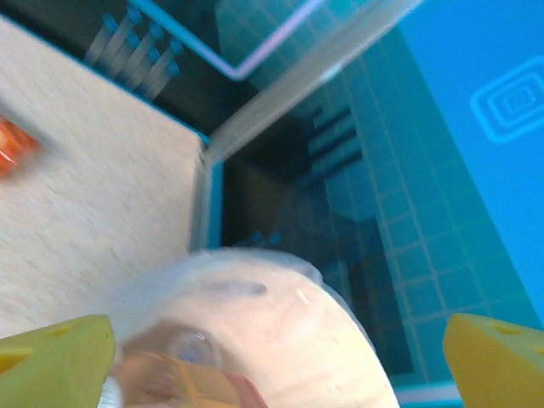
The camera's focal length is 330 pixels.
1. In this picture, how far from the camera is the bin at pixel x=288, y=314? It may not be in the frame, in which case answer "none".
Roughly 27.1 cm
